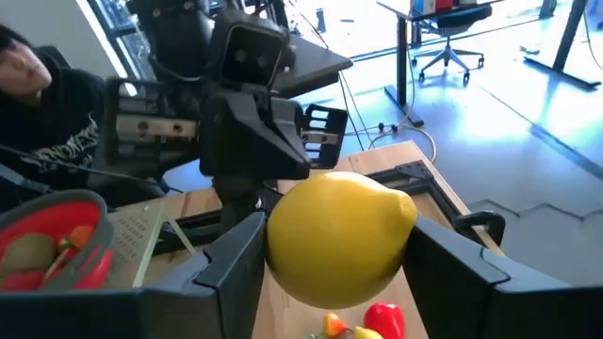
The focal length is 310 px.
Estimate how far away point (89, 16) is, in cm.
275.6
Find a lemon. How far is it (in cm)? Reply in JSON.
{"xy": [342, 219], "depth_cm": 8.1}
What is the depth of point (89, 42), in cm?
280.3
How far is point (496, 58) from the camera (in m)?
3.091
